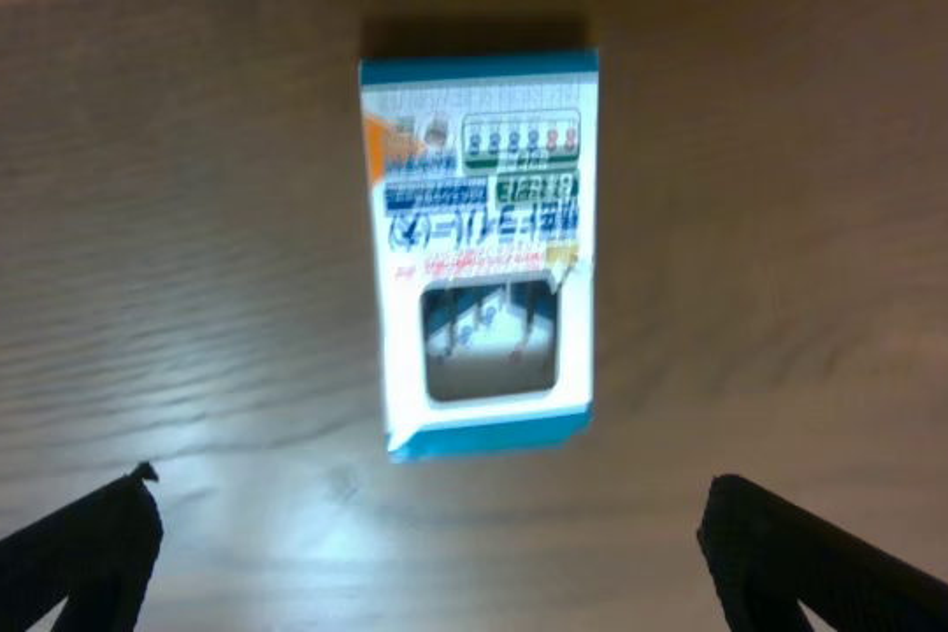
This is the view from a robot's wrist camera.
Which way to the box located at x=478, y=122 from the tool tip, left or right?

right

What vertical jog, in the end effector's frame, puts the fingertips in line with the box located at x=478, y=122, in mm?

up: 52

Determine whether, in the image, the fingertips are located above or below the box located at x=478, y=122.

below

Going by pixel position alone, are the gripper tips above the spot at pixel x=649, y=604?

yes

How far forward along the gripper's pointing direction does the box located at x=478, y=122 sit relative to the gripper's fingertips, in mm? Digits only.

115

